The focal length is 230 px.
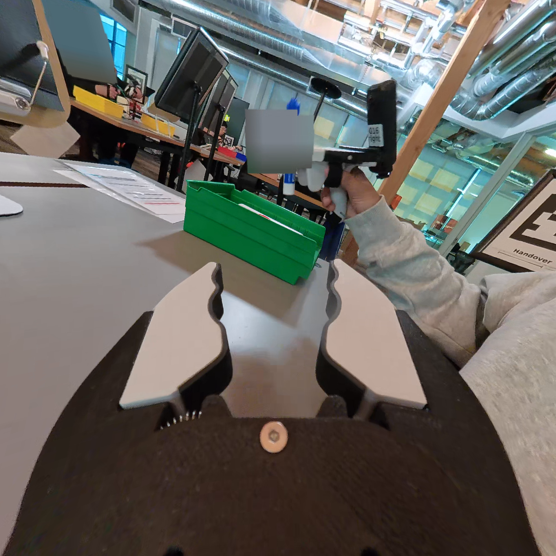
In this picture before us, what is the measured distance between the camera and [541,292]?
29.0 cm

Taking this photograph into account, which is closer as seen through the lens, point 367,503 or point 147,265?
point 367,503

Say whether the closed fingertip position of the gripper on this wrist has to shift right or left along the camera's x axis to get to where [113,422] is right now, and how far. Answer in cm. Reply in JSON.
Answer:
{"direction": "left", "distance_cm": 3.8}

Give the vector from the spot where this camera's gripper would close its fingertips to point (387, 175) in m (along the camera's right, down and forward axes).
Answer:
(0.185, -0.163, 0.246)

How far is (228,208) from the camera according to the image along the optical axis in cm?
44.3

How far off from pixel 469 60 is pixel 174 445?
11.037 ft

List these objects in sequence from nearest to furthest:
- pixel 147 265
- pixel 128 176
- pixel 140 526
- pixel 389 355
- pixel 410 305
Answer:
pixel 140 526
pixel 389 355
pixel 147 265
pixel 410 305
pixel 128 176

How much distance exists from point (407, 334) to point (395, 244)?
1.126ft

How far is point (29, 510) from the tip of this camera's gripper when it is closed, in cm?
12.2

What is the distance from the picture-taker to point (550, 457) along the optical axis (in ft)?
0.588

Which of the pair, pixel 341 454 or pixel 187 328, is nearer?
pixel 341 454

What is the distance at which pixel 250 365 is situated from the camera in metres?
0.252

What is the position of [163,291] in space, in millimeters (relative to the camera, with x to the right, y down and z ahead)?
(-148, 17, 301)

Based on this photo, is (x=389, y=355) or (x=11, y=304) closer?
(x=389, y=355)

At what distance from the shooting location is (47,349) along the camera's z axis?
0.186m

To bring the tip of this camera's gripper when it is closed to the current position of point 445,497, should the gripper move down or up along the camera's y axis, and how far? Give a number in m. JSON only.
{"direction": "down", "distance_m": 0.049}

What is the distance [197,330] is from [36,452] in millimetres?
149

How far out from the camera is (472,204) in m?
3.314

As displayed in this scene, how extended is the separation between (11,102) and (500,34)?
10.730ft

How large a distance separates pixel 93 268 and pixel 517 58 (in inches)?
133.89

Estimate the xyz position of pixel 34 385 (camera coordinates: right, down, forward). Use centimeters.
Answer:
(-17.0, 7.4, 16.2)

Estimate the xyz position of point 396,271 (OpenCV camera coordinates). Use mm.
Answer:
(198, -10, 388)

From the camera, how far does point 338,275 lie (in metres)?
0.110

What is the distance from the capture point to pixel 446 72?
85.63 inches

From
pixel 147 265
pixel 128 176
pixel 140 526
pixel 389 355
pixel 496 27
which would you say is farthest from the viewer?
pixel 496 27

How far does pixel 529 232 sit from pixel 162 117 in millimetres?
2888

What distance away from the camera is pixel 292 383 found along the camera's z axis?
9.94 inches
